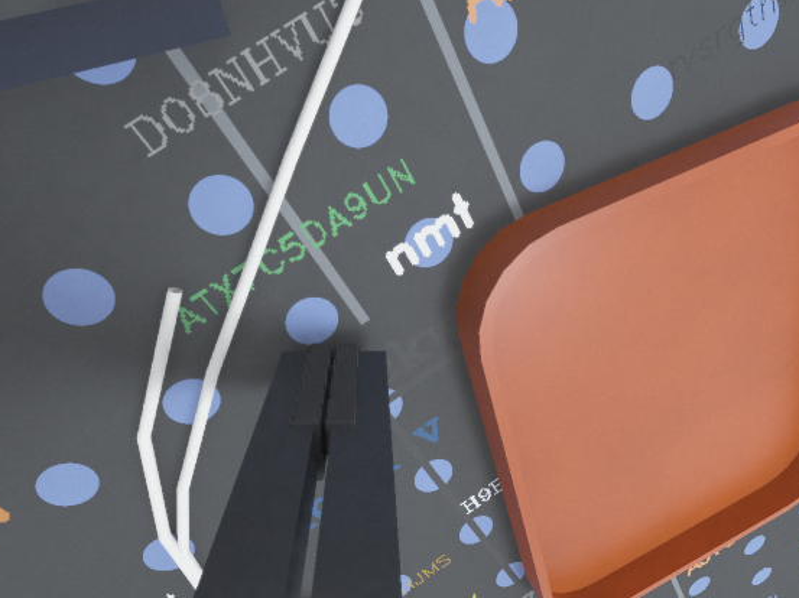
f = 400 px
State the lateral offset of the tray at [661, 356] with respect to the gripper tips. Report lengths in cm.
11 cm right or so.
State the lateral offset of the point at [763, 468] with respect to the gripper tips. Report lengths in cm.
19 cm right or so.
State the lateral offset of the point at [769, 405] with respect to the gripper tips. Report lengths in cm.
17 cm right or so.
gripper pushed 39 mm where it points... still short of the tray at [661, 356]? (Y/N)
N
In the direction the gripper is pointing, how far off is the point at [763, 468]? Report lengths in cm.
5 cm or so.
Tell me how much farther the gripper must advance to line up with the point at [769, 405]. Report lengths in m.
About 0.05 m.
